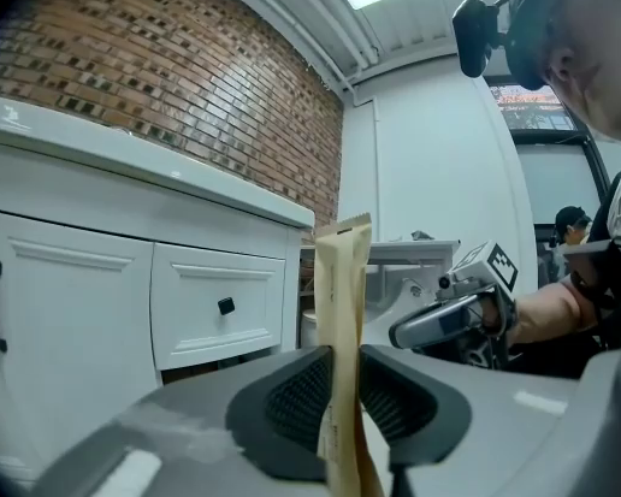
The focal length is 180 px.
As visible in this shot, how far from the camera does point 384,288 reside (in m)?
1.22

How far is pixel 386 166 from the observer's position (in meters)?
1.30

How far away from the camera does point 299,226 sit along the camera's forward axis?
504 millimetres

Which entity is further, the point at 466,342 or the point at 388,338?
the point at 388,338

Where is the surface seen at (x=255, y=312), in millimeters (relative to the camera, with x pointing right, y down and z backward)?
(-130, 148, -411)

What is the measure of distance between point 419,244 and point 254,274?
1.665 feet

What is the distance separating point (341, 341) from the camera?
0.346 feet

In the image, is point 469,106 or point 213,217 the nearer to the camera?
point 213,217

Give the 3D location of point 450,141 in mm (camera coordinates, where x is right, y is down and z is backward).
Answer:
(1005, -808, -988)

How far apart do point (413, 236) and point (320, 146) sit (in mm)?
1167

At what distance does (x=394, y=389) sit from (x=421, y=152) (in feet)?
5.09

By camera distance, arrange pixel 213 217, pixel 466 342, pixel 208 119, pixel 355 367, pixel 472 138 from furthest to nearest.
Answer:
pixel 472 138 → pixel 208 119 → pixel 213 217 → pixel 466 342 → pixel 355 367

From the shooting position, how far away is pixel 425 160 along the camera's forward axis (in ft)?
3.63

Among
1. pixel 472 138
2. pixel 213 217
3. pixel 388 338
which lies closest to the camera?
pixel 213 217

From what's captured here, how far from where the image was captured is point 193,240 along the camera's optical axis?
31.5cm

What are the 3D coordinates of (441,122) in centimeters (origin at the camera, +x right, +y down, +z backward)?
(99.4, -101.8, -104.0)

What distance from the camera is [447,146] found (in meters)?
1.00

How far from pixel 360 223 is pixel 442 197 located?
125.7 centimetres

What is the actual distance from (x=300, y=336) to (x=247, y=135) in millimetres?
1093

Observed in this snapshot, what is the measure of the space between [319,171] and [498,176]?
1.29 metres

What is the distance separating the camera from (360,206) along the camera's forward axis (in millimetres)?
1414

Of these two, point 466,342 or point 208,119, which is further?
point 208,119

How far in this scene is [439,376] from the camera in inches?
2.13
